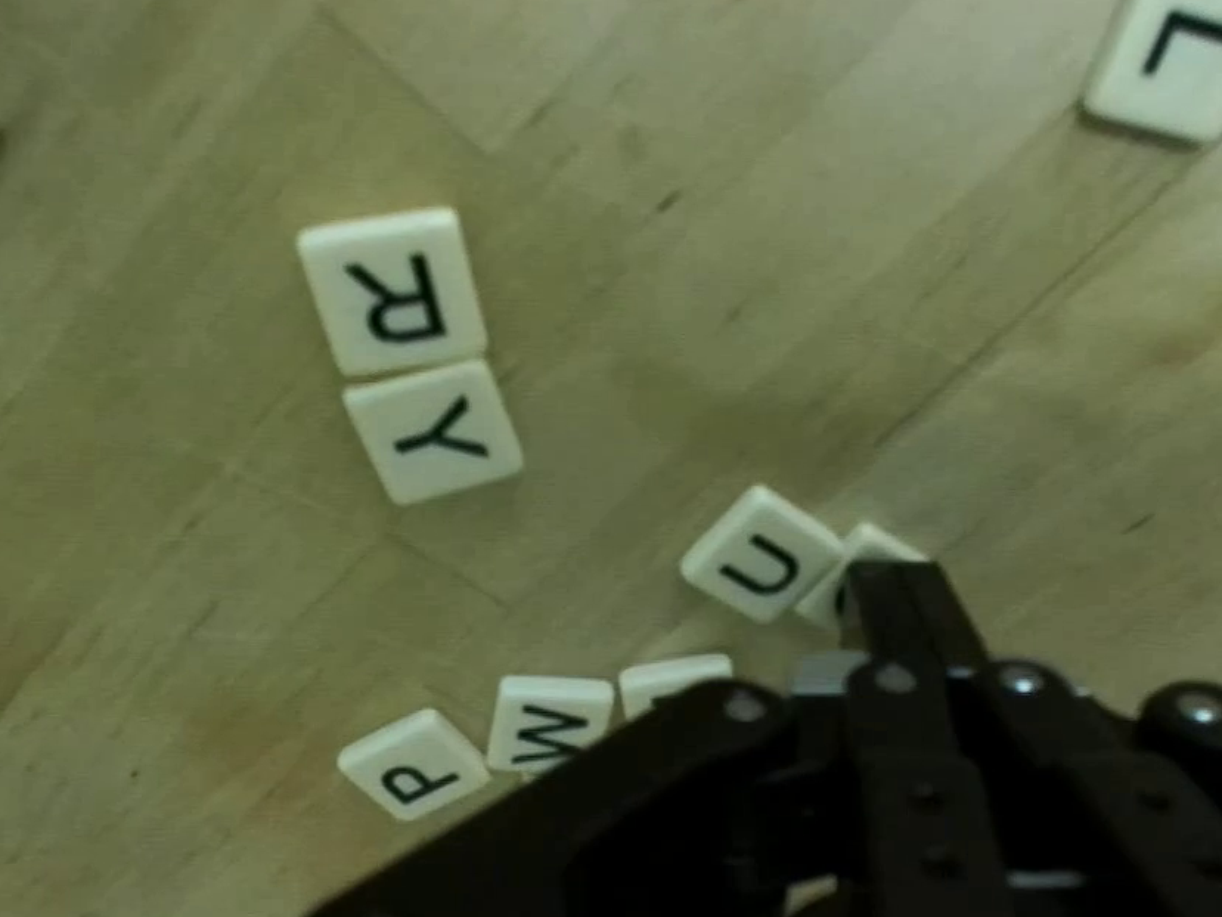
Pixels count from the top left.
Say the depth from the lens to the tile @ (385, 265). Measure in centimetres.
12.8cm.

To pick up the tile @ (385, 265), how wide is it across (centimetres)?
1.9cm.

